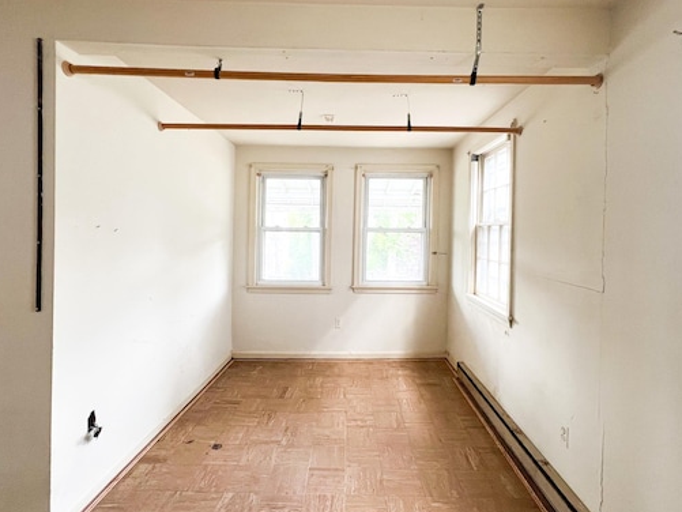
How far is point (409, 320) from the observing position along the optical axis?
14.1 ft

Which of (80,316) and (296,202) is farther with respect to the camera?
(296,202)

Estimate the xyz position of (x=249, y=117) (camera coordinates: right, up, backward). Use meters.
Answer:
(-0.74, 1.14, -3.05)

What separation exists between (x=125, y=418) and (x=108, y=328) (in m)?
0.60

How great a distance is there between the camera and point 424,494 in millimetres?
2075

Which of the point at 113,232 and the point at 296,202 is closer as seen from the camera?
the point at 113,232

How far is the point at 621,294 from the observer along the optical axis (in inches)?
60.5

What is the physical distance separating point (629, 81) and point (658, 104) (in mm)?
216

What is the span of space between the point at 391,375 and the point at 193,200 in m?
2.50

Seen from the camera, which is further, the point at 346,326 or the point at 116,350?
the point at 346,326

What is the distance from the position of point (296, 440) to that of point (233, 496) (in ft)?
2.00

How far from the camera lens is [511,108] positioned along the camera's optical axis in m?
2.60

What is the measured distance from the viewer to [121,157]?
2.15 meters

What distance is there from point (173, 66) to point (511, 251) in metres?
2.41

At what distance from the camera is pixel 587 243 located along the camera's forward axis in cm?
177

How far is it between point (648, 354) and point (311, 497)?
1.73 m

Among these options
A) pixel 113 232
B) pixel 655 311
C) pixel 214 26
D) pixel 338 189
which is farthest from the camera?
pixel 338 189

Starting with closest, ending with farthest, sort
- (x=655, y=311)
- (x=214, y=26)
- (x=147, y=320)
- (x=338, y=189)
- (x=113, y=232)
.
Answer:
(x=655, y=311) < (x=214, y=26) < (x=113, y=232) < (x=147, y=320) < (x=338, y=189)

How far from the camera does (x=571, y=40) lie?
5.24 feet

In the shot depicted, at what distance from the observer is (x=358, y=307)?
4.28 meters

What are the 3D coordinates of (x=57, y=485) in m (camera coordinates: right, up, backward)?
(-1.29, -1.04, -1.81)

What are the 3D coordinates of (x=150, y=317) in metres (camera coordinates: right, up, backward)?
(-1.25, -0.40, -2.54)

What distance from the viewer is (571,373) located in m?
1.92
